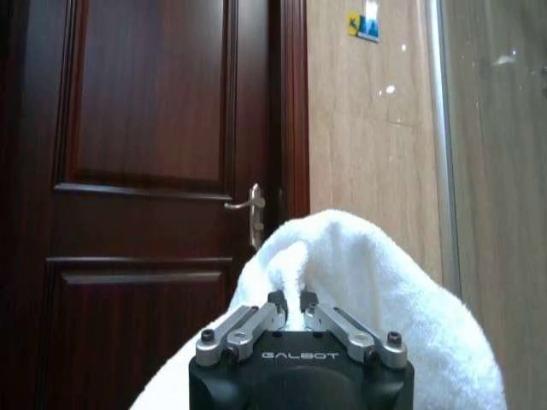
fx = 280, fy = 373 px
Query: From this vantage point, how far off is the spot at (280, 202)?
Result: The range from the camera to the spot at (280, 202) is 80.4 centimeters.
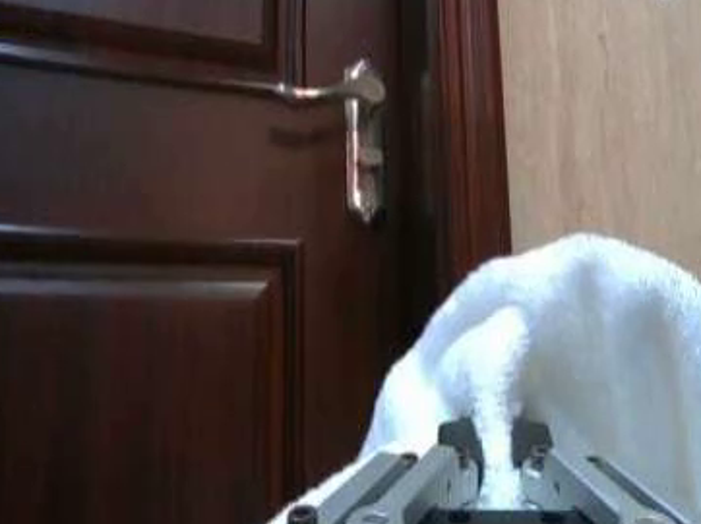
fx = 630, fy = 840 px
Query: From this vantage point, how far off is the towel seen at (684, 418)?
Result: The range from the camera to the towel seen at (684, 418) is 18.9 centimeters.
